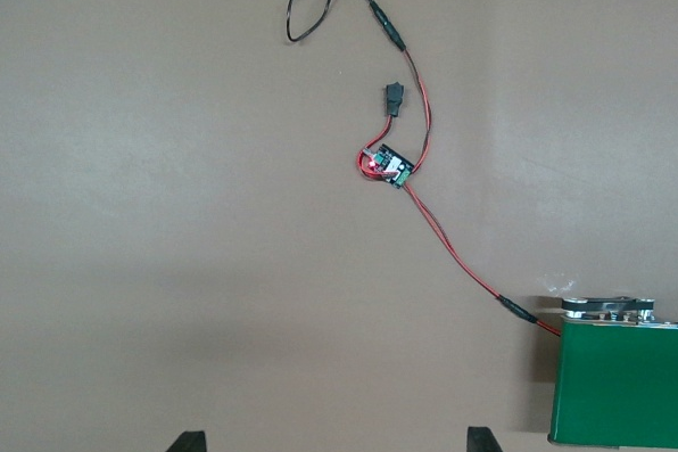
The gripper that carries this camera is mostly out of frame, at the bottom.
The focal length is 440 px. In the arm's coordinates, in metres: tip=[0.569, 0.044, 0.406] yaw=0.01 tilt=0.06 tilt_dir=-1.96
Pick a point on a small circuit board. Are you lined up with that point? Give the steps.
Small circuit board: pixel (390, 164)
Going straight down, the gripper lands at: (367, 274)
Error right in the image ≈ 0.031 m
Error up in the image ≈ 0.138 m
Image right, in the arm's axes = (cos(yaw), sin(yaw)) = (cos(0.01), sin(0.01)) = (1.000, 0.010)
Image up, in the arm's axes = (-sin(yaw), cos(yaw)) = (-0.010, 1.000)
Move = error right × image right + error up × image up = 0.031 × (1.000, 0.010) + 0.138 × (-0.010, 1.000) = (0.030, 0.138) m
Goal = tip + move = (0.569, 0.044) + (0.030, 0.138) = (0.599, 0.182) m
Distance to move = √(0.030² + 0.138²) = 0.141 m
Lined up (within 0.02 m)? 0.141 ≥ 0.02, so no
